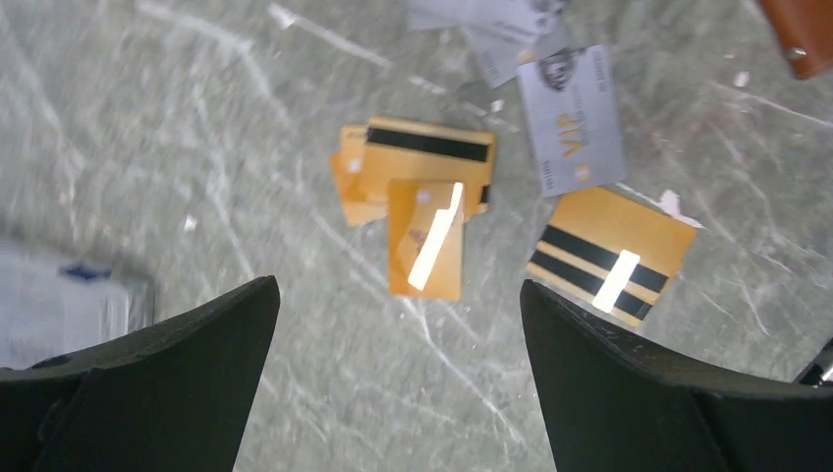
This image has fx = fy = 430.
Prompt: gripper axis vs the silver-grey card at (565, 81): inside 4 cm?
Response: No

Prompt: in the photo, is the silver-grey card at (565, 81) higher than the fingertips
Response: Yes

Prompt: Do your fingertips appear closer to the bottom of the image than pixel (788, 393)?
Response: No

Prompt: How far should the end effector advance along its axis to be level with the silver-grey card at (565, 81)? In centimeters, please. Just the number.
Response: 16.6

